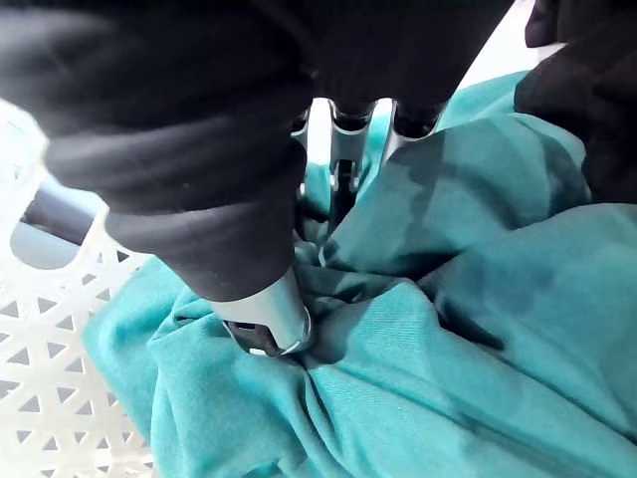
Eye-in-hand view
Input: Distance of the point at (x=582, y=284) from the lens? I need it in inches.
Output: Estimated at 3.1 in.
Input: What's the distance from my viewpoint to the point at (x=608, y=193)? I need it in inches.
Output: Estimated at 3.8 in.
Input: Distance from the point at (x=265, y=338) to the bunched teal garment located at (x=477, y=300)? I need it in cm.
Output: roughly 6.1 cm
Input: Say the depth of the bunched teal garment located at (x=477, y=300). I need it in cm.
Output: Its depth is about 8.6 cm.
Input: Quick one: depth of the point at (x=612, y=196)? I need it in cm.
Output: Its depth is about 9.6 cm.
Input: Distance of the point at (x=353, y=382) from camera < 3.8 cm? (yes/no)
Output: no
